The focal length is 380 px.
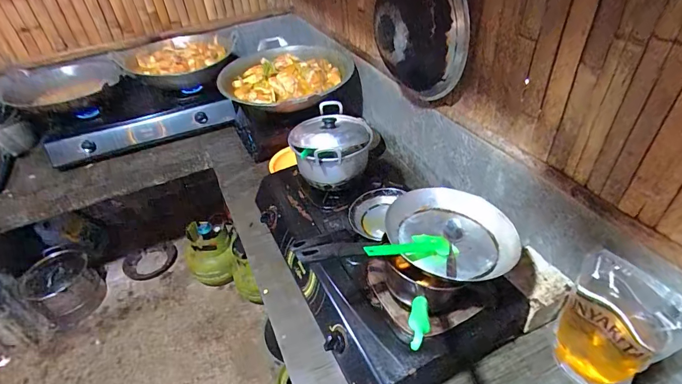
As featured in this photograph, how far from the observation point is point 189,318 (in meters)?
1.58

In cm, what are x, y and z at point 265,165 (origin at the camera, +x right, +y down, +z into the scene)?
(-24.9, -8.8, 127.4)

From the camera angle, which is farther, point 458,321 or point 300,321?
point 300,321

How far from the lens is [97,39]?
1.19m

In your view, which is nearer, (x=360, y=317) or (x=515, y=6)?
(x=515, y=6)

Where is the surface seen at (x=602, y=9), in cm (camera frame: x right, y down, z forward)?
(37.5, -26.2, 55.0)

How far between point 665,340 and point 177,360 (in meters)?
1.47

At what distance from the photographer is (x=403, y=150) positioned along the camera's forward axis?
1.21 metres

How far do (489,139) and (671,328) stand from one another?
0.45 metres

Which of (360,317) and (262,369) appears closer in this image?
(360,317)

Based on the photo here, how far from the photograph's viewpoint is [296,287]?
3.015 ft

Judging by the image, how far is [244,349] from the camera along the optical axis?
59.22 inches

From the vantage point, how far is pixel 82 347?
1.46 meters

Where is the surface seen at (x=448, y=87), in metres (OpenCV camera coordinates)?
(0.242, -0.236, 0.865)

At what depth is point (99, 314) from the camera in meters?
1.53

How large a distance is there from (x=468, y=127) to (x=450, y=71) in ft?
0.45

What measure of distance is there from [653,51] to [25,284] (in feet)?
6.23

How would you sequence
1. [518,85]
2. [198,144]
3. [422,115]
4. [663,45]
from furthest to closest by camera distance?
[198,144] → [422,115] → [518,85] → [663,45]

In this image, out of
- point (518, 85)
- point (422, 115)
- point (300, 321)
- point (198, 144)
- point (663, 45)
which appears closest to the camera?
point (663, 45)

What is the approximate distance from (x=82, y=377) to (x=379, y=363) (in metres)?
1.27

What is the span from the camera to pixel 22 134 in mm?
1165

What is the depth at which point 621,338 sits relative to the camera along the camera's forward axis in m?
0.62

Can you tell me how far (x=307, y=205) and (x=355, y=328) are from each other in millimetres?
351
